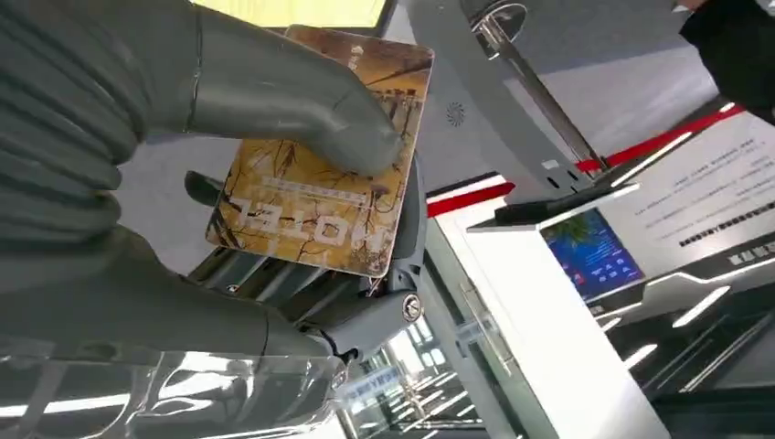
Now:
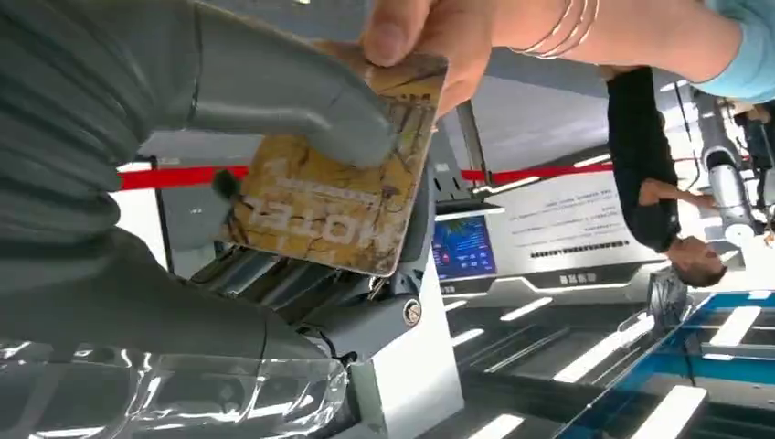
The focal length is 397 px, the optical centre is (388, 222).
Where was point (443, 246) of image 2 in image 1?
[572, 265]
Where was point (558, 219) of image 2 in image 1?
[698, 194]
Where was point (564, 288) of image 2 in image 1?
[740, 270]
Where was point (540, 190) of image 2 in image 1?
[662, 170]
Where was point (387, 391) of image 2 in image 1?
[569, 438]
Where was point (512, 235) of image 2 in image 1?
[647, 229]
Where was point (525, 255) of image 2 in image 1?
[673, 246]
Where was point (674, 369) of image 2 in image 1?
out of view
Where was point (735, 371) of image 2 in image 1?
out of view
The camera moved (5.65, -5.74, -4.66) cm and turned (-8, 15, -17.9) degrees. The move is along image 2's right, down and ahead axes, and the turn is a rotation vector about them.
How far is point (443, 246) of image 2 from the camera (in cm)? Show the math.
Same point in image 1: (572, 265)
Lens distortion: small
Without the rotation = (572, 265) rotated by (8, -15, 17.9) degrees = (445, 243)
Disparity in y = 243 − 246 = -3 px, too small to triangulate
Depth by eye ≈ 838.7 cm
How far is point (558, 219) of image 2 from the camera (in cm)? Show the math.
Same point in image 1: (698, 194)
Lens distortion: small
Without the rotation = (698, 194) rotated by (8, -15, 17.9) degrees = (561, 215)
Disparity in y = 215 − 219 = -4 px, too small to triangulate
Depth by eye ≈ 692.1 cm
